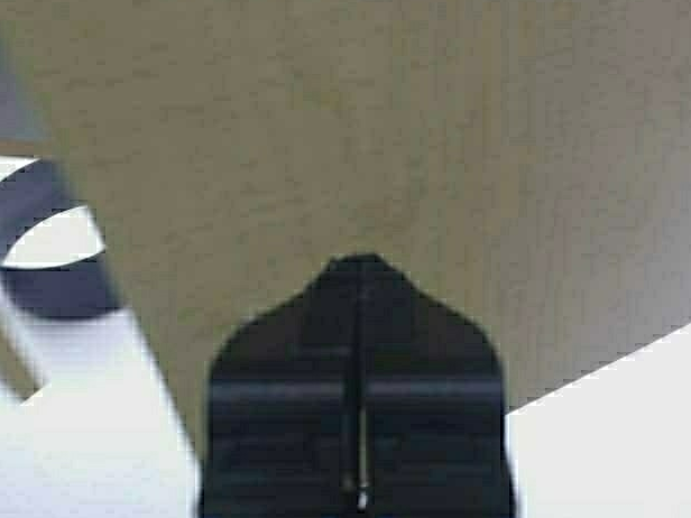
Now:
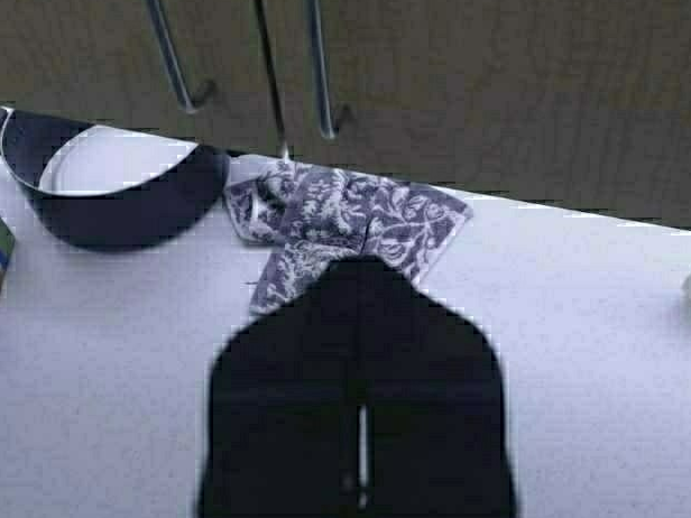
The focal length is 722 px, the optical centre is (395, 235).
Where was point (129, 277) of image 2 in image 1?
[95, 341]
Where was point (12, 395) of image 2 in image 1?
out of view
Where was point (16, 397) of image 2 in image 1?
out of view
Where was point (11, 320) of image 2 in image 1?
out of view
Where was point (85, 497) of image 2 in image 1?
out of view
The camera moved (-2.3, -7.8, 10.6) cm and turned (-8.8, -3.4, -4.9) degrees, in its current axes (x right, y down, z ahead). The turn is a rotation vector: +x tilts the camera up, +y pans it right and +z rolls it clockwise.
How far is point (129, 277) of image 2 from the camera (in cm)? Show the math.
Same point in image 1: (95, 341)
Lens distortion: small
Without the rotation = (95, 341) rotated by (8.8, 3.4, 4.9) degrees = (143, 205)
Parallax in y = 205 − 277 = -72 px
Pixels from centre = 205 − 235 = -30 px
Depth = (focal length × move down − pixels from centre × move ahead) / parallax = (722 × (-7.8) − (-30) × 10.6) / (-72) = (-5631.6 − (-318)) / (-72) = -5313.6 / (-72) = 73.8 cm
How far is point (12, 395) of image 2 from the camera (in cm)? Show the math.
Same point in image 1: out of view, so can't triangulate
Depth ≈ 66.3 cm
